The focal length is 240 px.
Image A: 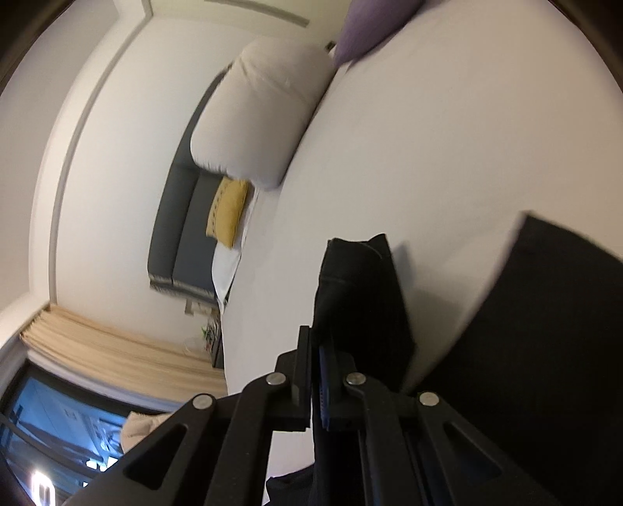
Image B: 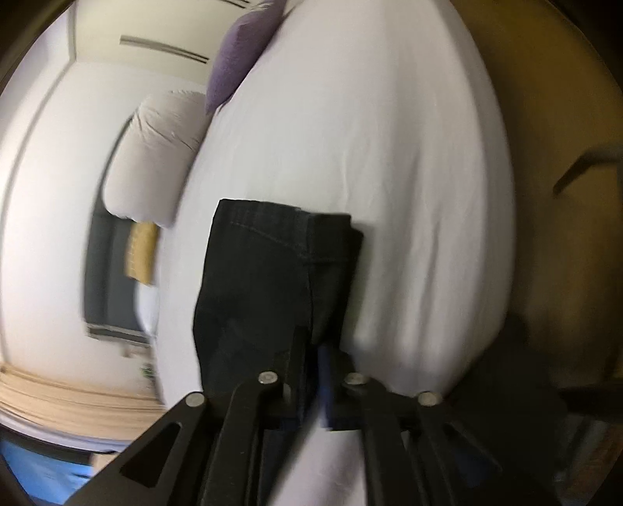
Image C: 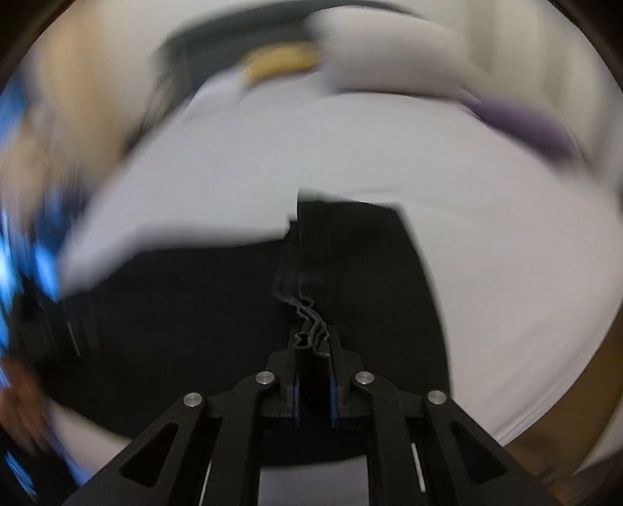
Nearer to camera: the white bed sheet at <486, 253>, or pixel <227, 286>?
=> pixel <227, 286>
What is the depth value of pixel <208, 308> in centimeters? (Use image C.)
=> 19.4cm
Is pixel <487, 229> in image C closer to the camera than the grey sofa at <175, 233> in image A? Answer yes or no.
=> yes
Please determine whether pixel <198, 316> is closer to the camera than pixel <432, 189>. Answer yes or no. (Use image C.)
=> yes
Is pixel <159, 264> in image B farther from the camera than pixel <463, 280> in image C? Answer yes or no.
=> yes
